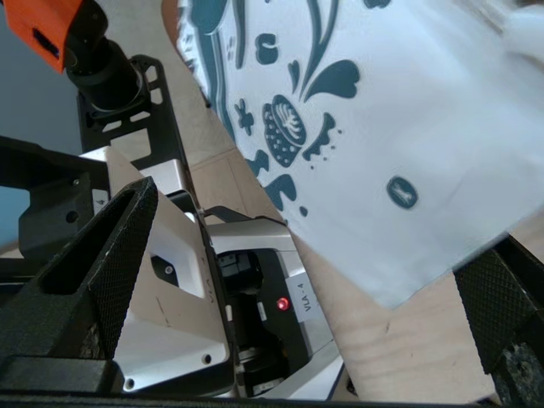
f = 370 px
Question: Is it the case that the spot at (194,322) is closer to the camera than the spot at (440,344)? Write 1 for yes and 0 for no.
Answer: 0

Question: How much distance lies between the spot at (194,322) and the spot at (215,142), point to point?
Answer: 43.7 in.

Question: From the camera's point of view, how much farther is the spot at (47,97) than the spot at (285,254)?
Answer: 10.2 in.

Question: Which is more close to camera, the spot at (157,300) or the spot at (215,142)?
Answer: The spot at (157,300).

